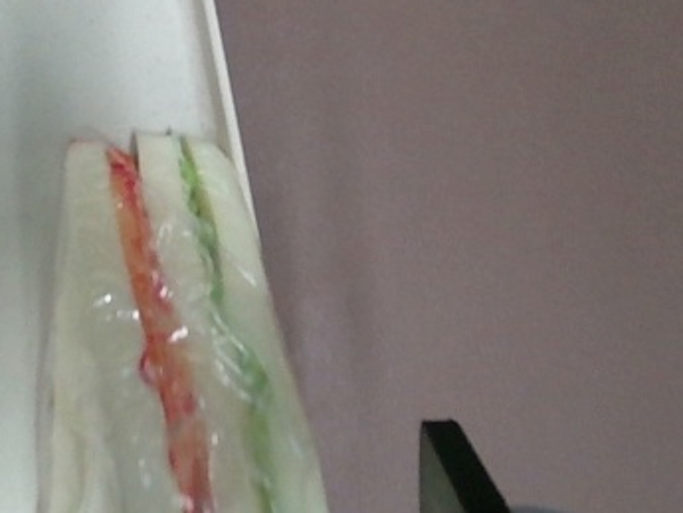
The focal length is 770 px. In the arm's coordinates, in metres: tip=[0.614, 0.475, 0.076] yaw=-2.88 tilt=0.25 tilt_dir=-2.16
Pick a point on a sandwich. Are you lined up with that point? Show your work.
Sandwich: at (175, 426)
Where the gripper would land: (184, 376)
Gap right in the image ≈ -0.002 m
Gap up in the image ≈ -0.012 m
Image right, in the arm's axes = (cos(yaw), sin(yaw)) = (cos(-2.88), sin(-2.88)) = (-0.966, -0.259)
Image up, in the arm's axes = (-sin(yaw), cos(yaw)) = (0.259, -0.966)
Move = gap right · image right + gap up · image up = -0.002 · (-0.966, -0.259) + (-0.012) · (0.259, -0.966) = (-0.001, 0.012) m
New position = tip + move = (0.614, 0.475) + (-0.001, 0.012) = (0.613, 0.487) m
Length of the move = √((-0.001)² + 0.012²) = 0.012 m
Lined up (within 0.02 m)? 0.012 < 0.02, so yes
